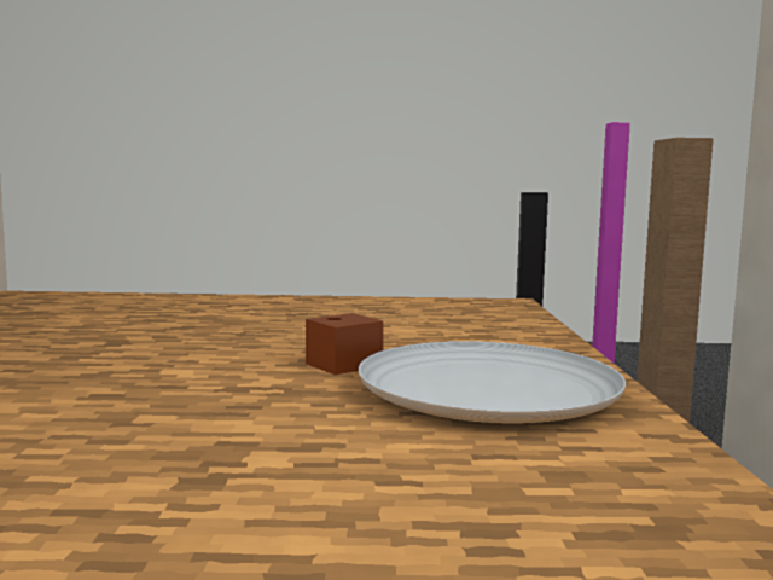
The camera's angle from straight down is 81 degrees.
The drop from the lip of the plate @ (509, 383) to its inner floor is 1.8 centimetres.
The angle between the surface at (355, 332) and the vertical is 0 degrees.
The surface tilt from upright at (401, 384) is 90 degrees.
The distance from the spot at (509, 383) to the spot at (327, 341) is 18.7 centimetres.
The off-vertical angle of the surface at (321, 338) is 0 degrees.
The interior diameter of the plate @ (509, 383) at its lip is 24.2 centimetres.
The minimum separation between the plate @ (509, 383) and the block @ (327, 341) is 1.4 centimetres.
